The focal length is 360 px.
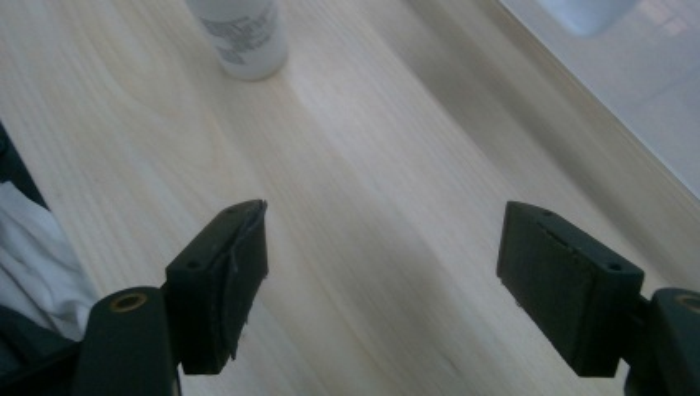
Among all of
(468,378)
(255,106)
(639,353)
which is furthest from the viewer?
(255,106)

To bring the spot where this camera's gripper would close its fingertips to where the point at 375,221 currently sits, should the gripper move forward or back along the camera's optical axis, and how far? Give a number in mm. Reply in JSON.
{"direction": "forward", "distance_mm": 30}

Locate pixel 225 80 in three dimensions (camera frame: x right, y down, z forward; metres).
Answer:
(-0.054, -0.052, 0.156)

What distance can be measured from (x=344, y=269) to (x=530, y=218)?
0.073 metres

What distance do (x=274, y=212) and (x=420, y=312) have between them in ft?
0.224

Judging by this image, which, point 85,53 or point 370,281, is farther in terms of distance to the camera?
point 85,53

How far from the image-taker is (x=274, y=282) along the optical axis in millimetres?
137

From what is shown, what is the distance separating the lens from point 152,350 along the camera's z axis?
52 mm

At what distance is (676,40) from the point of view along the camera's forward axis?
6.42 inches

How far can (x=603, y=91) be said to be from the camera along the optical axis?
15.7 centimetres

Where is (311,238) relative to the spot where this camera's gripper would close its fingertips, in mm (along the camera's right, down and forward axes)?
(-24, 9, 29)

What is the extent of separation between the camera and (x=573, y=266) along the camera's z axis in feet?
0.235

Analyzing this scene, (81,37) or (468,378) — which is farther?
(81,37)

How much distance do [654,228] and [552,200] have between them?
0.138ft

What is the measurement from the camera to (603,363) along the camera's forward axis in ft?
0.226

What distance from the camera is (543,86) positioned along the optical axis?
15.7 centimetres

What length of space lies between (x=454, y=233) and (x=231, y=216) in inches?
3.53

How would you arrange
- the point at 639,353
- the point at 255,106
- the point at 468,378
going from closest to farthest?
the point at 639,353
the point at 468,378
the point at 255,106

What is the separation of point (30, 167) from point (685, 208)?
0.884 feet

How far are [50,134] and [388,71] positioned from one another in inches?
5.77

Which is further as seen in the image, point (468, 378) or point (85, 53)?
point (85, 53)

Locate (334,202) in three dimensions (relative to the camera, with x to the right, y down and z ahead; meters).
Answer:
(-0.006, 0.002, 0.144)

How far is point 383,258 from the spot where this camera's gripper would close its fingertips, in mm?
32

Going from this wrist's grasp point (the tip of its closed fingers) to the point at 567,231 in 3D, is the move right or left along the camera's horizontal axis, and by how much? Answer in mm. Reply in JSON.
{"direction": "right", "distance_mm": 39}

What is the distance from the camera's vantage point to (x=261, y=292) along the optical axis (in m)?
0.136

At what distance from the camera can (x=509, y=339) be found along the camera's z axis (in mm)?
133

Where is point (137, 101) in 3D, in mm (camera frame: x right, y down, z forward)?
(-91, -42, 154)
